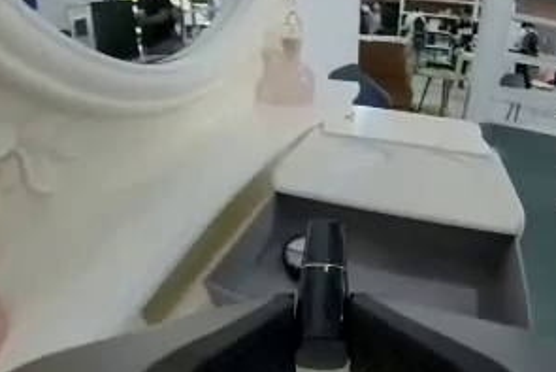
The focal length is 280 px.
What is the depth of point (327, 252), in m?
0.108
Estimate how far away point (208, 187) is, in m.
0.253
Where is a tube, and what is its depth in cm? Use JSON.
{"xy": [323, 287], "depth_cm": 10.4}
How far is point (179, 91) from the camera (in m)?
0.296
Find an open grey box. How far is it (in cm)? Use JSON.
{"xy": [464, 276], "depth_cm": 25.3}
